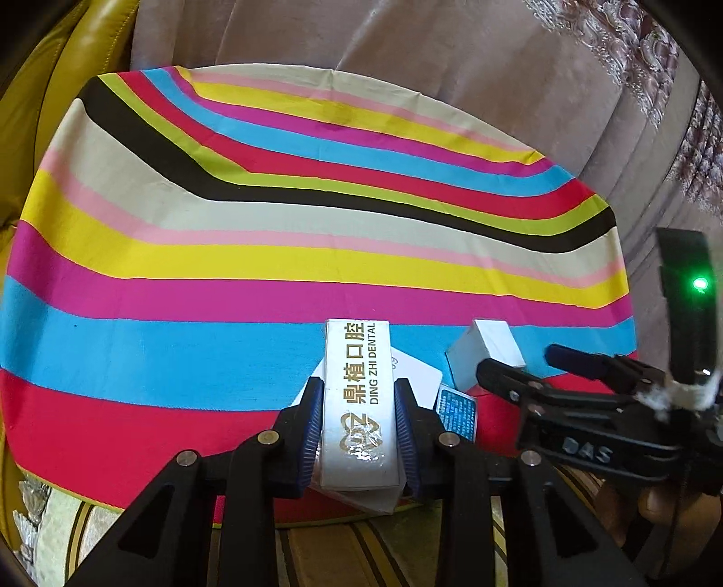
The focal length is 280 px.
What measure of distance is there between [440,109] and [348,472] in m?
0.644

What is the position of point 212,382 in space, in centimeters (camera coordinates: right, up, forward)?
(-8.9, -4.5, 15.1)

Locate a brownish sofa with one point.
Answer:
(452, 59)

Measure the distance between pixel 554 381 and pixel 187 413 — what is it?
0.324 m

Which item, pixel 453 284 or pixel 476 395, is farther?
pixel 453 284

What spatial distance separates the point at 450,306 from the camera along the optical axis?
0.255 m

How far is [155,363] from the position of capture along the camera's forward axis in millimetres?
144

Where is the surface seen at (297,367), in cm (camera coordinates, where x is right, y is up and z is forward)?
(-3.9, -3.7, 17.5)

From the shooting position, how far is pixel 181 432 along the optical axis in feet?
0.408

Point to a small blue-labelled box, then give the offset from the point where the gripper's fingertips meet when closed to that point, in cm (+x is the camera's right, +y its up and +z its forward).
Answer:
[457, 413], offset (6.0, -2.7, 2.0)

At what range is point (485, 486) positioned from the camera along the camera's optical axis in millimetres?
55

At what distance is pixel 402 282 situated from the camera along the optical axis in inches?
10.17

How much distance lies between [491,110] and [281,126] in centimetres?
47.6

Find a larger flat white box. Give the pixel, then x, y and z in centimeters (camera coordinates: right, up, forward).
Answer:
(417, 375), at (3.4, -3.7, 15.1)

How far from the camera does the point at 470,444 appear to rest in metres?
0.073

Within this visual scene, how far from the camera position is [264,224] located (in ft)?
0.857

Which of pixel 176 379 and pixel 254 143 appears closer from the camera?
pixel 176 379

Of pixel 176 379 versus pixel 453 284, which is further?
pixel 453 284

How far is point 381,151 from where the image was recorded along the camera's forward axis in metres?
0.456

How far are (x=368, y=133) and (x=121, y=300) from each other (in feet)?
1.607
